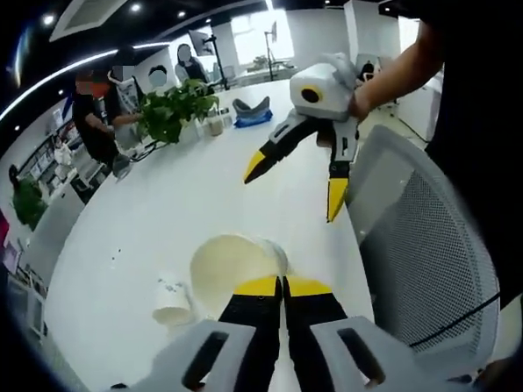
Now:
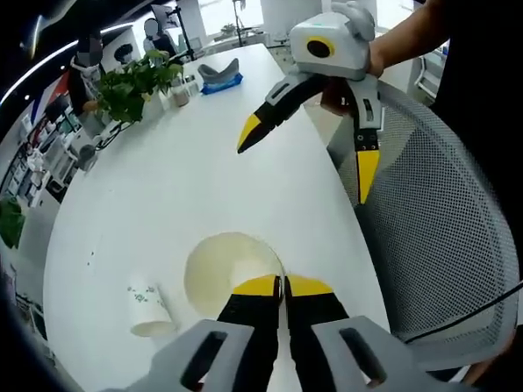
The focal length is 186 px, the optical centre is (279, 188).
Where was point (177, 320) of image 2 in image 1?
[195, 311]
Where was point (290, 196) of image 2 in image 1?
[304, 217]
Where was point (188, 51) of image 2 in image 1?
[222, 80]
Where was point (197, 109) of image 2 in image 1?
[230, 139]
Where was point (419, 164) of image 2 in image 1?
[410, 191]
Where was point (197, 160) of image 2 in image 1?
[229, 184]
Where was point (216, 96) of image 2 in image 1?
[248, 129]
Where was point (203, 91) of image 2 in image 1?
[236, 124]
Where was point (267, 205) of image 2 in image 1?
[284, 223]
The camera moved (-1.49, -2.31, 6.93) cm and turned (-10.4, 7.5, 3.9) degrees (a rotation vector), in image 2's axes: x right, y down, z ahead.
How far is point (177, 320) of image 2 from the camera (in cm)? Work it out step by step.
Match in image 1: (195, 311)
Lens distortion: too large to triangulate
Depth ≈ 18.9 cm
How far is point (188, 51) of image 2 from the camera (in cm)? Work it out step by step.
Match in image 1: (222, 80)
Lens distortion: too large to triangulate
Depth ≈ 144.2 cm
